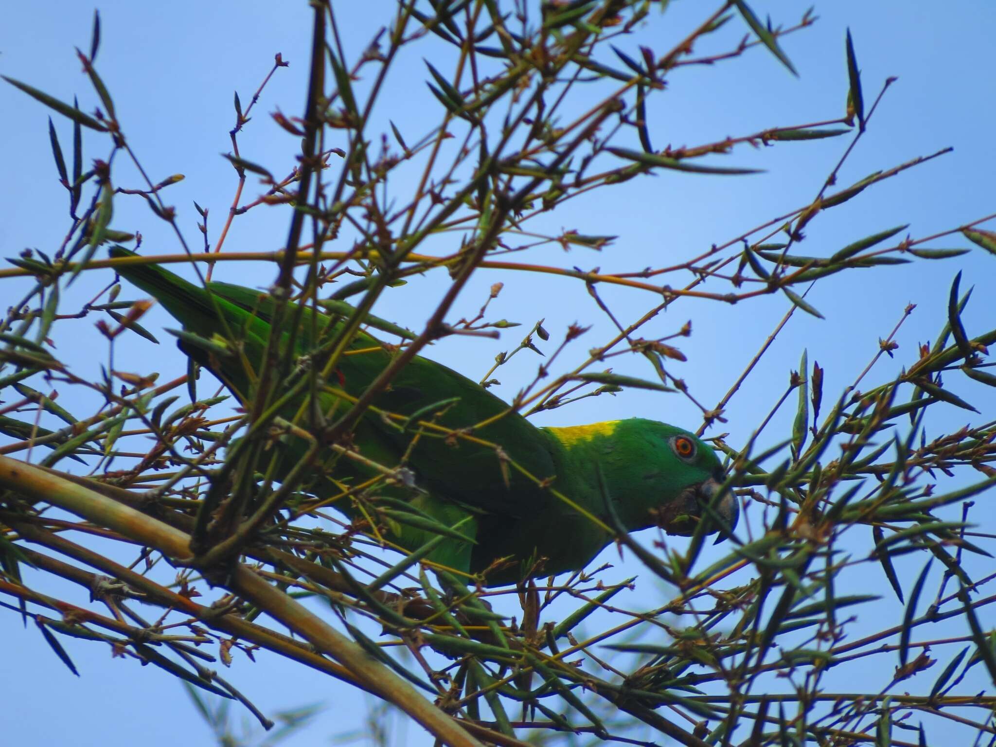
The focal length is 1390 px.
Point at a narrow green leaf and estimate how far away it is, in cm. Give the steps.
Location: (675, 163)
Edge pixels: (606, 150), (761, 171)
Size in the image = √((761 − 606)² + (171 − 150)²) = 156 px
Actual size ≈ 7.5 cm
Depth = focal length × actual size ÷ size in the image = 1390 × 7.5 ÷ 156 = 66.8 cm
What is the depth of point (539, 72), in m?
0.653
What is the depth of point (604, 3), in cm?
65.2
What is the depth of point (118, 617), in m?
0.830
